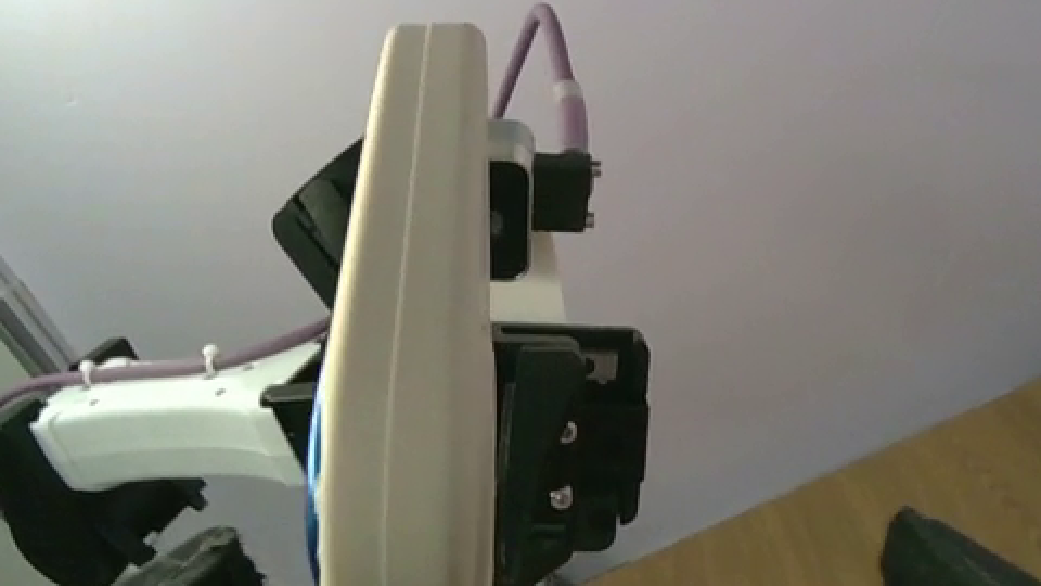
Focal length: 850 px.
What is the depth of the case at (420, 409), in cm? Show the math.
Actual span ≈ 1.6 cm
Edges: (322, 409), (493, 409)
Apparent span = 493 - 322 = 171 px
Depth = focal length * actual span / apparent span = 850 * 1.6 / 171 = 8.0 cm
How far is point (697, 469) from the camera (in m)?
0.843
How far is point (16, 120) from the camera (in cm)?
71.3
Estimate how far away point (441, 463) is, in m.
0.075
